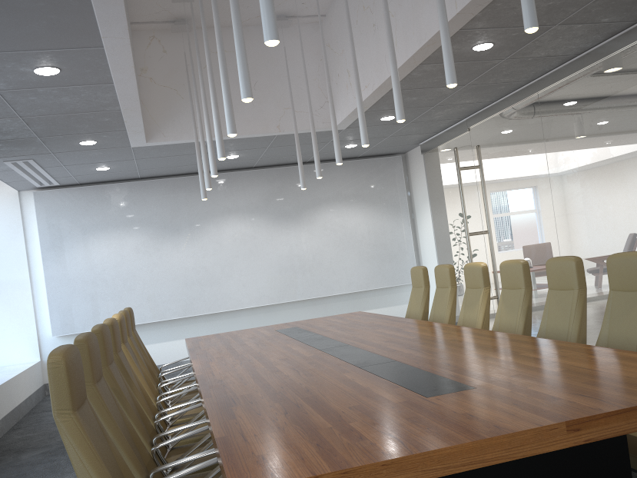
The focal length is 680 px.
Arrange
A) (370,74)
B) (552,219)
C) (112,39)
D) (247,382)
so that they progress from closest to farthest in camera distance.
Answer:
(247,382) < (112,39) < (370,74) < (552,219)

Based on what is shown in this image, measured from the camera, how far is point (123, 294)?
1186 cm

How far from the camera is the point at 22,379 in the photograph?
10181 millimetres

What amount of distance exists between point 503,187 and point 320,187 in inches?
161

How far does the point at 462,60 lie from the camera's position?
7.10 meters

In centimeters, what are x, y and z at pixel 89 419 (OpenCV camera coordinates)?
(-99, 78, 297)

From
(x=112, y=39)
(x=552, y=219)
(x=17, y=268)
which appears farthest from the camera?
(x=17, y=268)

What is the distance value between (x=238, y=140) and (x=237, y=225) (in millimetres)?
2799

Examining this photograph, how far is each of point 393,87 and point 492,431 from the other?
11.3 ft

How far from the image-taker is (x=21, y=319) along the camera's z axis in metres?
11.7

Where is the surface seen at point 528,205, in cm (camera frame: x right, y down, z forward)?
(279, -45, 899)

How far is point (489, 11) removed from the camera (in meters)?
5.69

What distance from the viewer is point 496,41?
657 cm

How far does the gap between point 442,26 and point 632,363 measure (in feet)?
7.80

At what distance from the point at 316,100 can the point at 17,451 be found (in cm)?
581

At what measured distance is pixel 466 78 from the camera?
26.0ft

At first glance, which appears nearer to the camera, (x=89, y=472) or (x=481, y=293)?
(x=89, y=472)

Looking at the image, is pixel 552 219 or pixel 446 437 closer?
pixel 446 437

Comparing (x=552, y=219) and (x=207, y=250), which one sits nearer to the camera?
(x=552, y=219)

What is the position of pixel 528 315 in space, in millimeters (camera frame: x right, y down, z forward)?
(1809, 659, 5794)

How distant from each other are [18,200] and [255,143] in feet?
14.7

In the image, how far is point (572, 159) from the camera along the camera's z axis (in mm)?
7897

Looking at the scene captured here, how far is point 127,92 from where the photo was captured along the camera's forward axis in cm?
670
